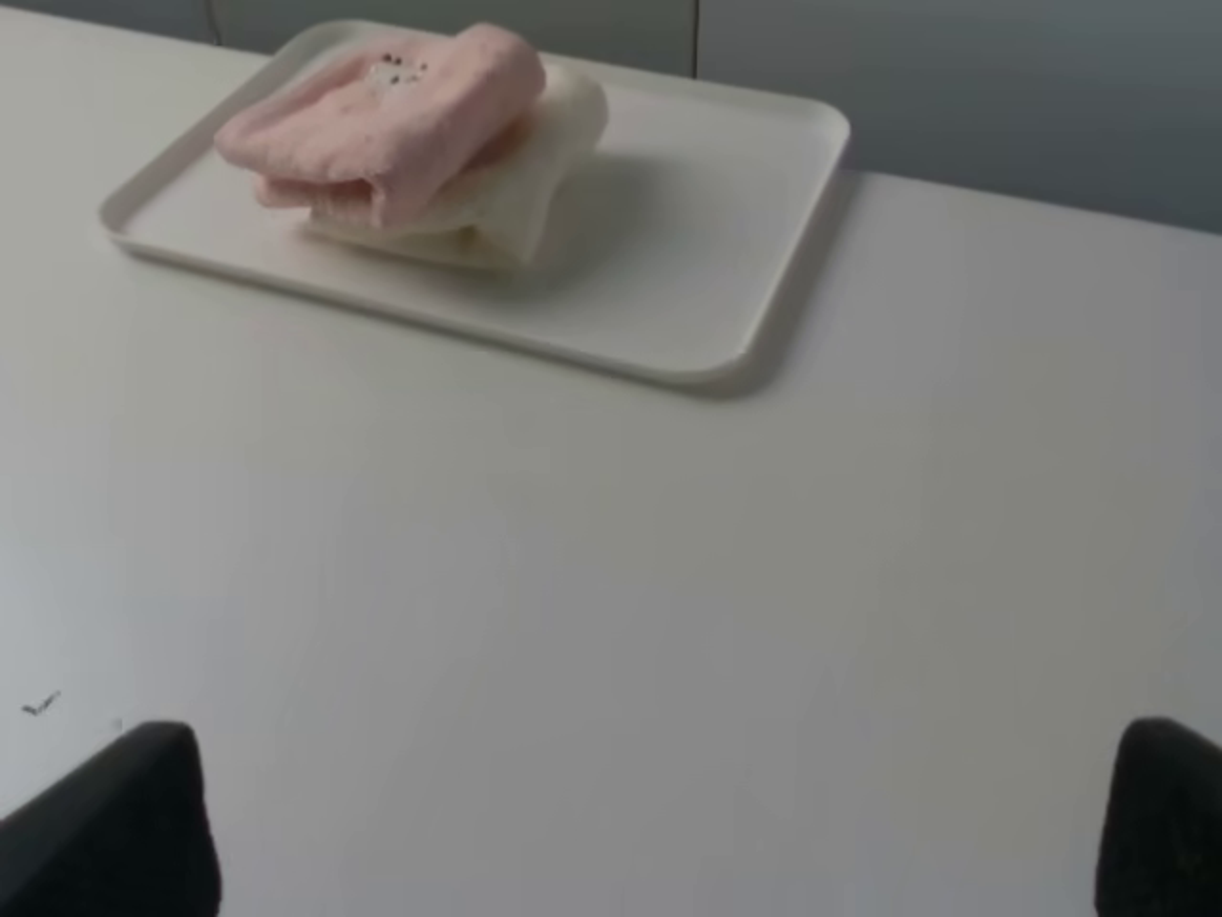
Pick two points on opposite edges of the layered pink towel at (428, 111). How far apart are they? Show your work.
True span ≈ 16.3 cm
Endpoints: (261, 202), (537, 53)
Span in the image = √((537 − 261)² + (202 − 53)²) = 314 px
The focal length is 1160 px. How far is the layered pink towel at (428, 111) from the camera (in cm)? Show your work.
Depth = focal length × true span / span in the image = 1160 × 16.3 / 314 = 60.2 cm
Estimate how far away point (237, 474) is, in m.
0.512
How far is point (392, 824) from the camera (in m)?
0.401
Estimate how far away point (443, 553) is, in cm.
48.0
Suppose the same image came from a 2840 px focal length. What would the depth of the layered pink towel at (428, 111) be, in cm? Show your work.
Depth = focal length × true span / span in the image = 2840 × 16.3 / 314 = 147.4 cm
